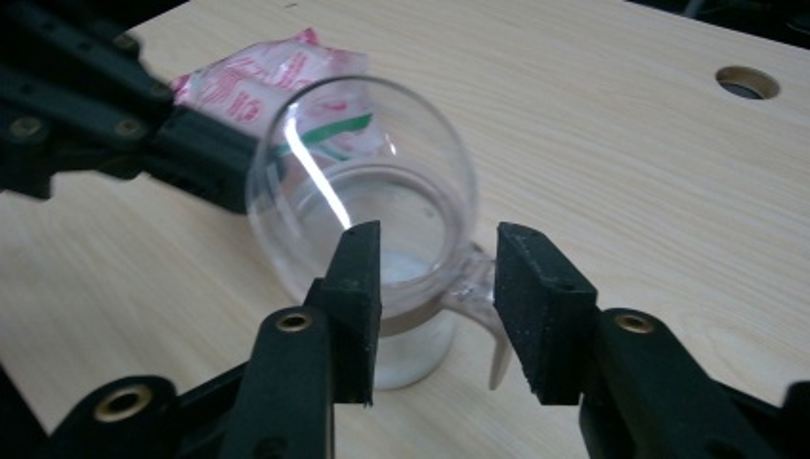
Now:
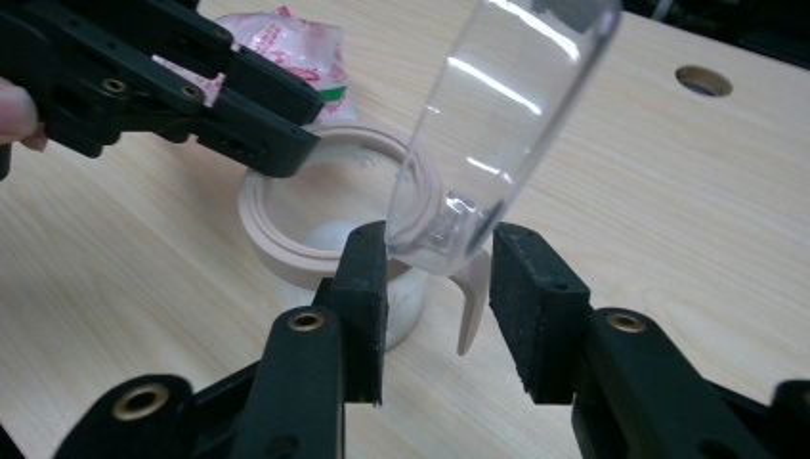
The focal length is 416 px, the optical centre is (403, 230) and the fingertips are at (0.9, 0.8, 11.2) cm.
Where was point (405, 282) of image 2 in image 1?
[433, 323]
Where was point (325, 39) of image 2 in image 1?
[351, 65]
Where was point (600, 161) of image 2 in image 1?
[635, 176]
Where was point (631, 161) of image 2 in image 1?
[668, 175]
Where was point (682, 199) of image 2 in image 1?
[725, 215]
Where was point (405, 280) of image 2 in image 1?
[433, 322]
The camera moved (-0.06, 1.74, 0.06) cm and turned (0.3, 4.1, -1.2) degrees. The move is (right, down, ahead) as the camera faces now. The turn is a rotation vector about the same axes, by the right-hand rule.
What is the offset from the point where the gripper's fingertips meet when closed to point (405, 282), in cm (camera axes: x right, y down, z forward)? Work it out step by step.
In image 1: (433, 323)
Lens distortion: small
Corrected for the turn = (433, 323) rotated by (-0.3, -4.1, 1.2) degrees = (401, 325)
Disparity in y = 325 - 282 = 43 px
Pixels from centre = 325 - 230 = 95 px
Depth = (focal length * move down - pixels from centre * move ahead) / disparity = (416 * 1.74 - 95 * 0.06) / 43 = (723.84 - 5.7) / 43 = 718.14 / 43 = 16.7 cm
Right of the camera = (x - centre x) * depth / focal length = (405 - 403) * 16.7 / 416 = 0.1 cm
Down from the camera = (y - centre y) * depth / focal length = (282 - 230) * 16.7 / 416 = 2.1 cm
From the fingertips = (right, down, depth) - fingertips = (0.1, 2.1, 16.7) - (0.9, 0.8, 11.2) = (-0.8, 1.3, 5.5) cm
Between the fingers? no
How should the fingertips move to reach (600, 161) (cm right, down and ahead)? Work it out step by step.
In image 1: (635, 176)
Lens distortion: small
Corrected for the turn = (635, 176) rotated by (-0.3, -4.1, 1.2) degrees = (598, 185)
Disparity in y = 185 - 161 = 24 px
Pixels from centre = 185 - 230 = -45 px
Depth = (focal length * move down - pixels from centre * move ahead) / disparity = (416 * 1.74 - (-45) * 0.06) / 24 = (723.84 - (-2.7)) / 24 = 726.54 / 24 = 30.3 cm
Right of the camera ≈ 14.5 cm
Down from the camera ≈ -5.1 cm
From the fingertips = (right, down, depth) - fingertips = (14.5, -5.1, 30.3) - (0.9, 0.8, 11.2) = (13.6, -5.9, 19.1) cm
Between the fingers? no
